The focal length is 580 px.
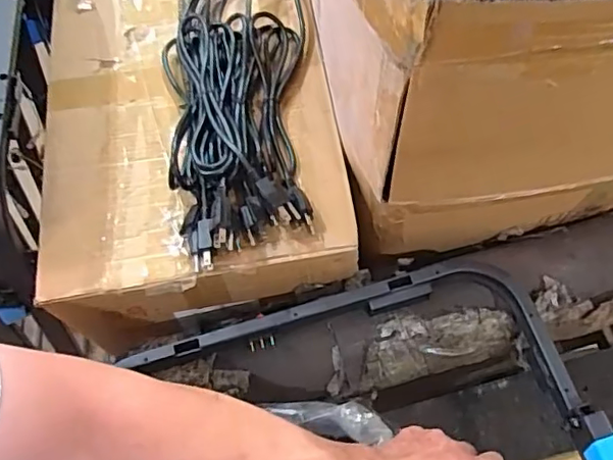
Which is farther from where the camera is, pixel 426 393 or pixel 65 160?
pixel 426 393

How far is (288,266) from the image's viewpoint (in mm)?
613

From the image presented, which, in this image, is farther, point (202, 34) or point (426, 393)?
point (426, 393)

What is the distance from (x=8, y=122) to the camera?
576mm

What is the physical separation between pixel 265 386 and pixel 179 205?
0.726ft

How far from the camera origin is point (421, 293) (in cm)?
62.3

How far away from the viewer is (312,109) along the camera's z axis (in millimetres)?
702

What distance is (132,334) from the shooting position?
68.3cm

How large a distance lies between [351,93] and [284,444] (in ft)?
1.112

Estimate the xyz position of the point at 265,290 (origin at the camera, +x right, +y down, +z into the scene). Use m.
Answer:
(-0.046, 0.069, 0.657)

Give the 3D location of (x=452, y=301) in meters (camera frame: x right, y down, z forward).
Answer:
(0.167, 0.082, 0.652)

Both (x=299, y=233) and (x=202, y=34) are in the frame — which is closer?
(x=299, y=233)

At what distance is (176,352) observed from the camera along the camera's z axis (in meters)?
0.606

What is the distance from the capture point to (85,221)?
646 mm

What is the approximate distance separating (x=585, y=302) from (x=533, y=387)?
321mm

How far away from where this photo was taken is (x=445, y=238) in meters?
0.690

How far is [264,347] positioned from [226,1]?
48.1cm

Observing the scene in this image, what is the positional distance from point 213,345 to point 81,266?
16.1cm

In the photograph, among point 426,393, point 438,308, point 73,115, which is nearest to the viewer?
point 438,308

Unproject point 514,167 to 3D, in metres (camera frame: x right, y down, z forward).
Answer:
(0.200, -0.059, 0.546)

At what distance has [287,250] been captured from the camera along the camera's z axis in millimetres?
611

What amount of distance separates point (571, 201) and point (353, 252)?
0.260 m

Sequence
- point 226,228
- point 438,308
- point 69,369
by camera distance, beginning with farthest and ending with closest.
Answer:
point 438,308, point 226,228, point 69,369
